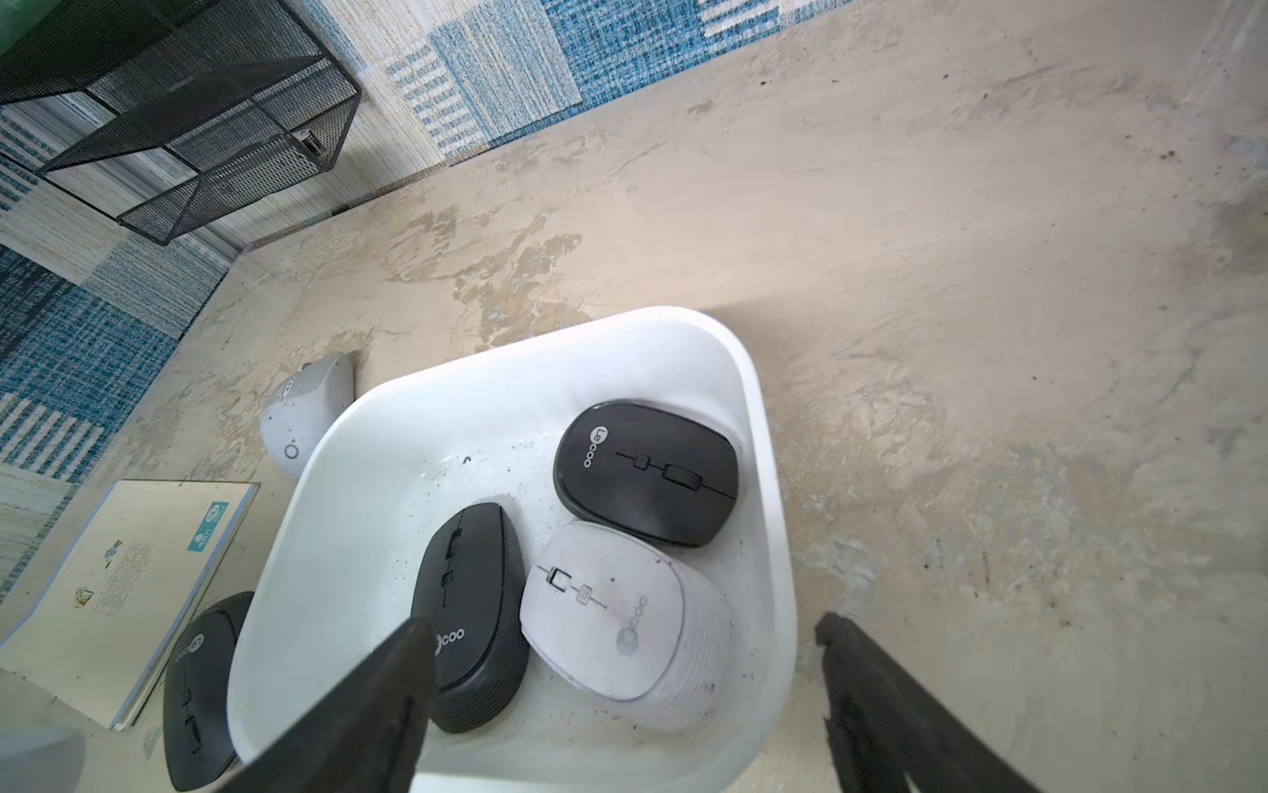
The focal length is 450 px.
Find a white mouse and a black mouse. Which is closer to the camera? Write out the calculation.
White mouse: at (623, 618), depth ≈ 17.8 cm
Black mouse: at (644, 466), depth ≈ 21.2 cm
Depths: 17.8 < 21.2
Closer to the camera: white mouse
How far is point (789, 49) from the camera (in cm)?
38.1
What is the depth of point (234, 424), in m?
0.449
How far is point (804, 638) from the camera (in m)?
0.178
